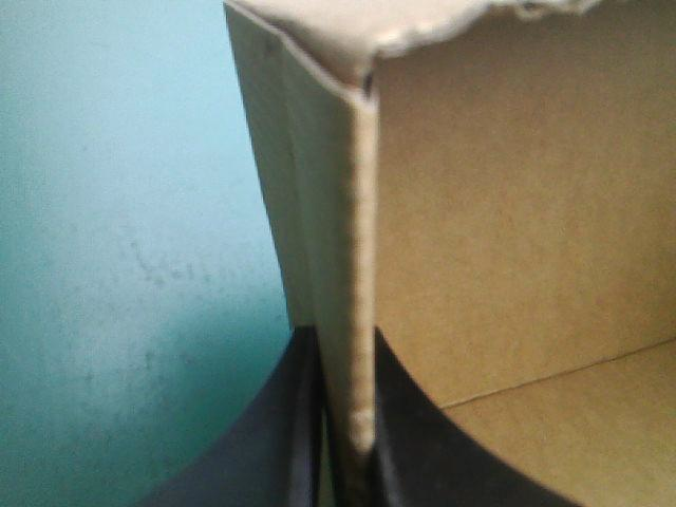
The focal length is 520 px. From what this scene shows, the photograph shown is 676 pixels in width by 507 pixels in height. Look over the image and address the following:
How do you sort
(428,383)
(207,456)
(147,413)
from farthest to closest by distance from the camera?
(147,413) > (428,383) > (207,456)

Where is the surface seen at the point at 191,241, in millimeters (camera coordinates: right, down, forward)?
(-92, 9, 338)

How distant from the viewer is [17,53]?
0.340 m

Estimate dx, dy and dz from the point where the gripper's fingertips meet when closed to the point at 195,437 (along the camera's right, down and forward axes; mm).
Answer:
(-80, 88, 179)

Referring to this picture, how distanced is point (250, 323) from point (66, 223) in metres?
0.126

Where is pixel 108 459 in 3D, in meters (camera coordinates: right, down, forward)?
(-0.120, 0.124, 0.282)

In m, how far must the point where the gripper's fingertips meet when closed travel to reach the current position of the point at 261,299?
0.226

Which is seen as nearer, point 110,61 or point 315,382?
point 315,382

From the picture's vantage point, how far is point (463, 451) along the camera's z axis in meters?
0.070

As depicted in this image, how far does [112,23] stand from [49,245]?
0.165m

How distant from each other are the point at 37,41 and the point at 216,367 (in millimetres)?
243

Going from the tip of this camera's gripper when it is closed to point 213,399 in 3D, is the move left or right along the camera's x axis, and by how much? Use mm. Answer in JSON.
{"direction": "left", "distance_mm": 72}

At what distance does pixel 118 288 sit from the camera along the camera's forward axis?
1.026ft

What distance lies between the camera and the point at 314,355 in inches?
4.02

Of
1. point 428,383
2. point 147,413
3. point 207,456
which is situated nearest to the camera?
point 207,456

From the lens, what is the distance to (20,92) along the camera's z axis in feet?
1.100

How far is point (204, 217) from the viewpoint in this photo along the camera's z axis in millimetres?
346

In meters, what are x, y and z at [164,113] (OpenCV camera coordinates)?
(-0.118, -0.079, 0.364)

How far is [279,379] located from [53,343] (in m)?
0.251

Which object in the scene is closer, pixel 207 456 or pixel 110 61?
pixel 207 456

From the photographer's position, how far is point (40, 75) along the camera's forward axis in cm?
34.1

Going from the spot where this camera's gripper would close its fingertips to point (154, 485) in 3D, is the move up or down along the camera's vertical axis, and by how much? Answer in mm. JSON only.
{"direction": "down", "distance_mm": 108}

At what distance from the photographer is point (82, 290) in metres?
0.306

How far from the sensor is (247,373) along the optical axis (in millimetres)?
321

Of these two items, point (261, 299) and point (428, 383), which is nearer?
point (428, 383)

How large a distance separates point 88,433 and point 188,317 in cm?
8.0

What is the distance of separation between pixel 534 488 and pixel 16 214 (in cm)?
32.6
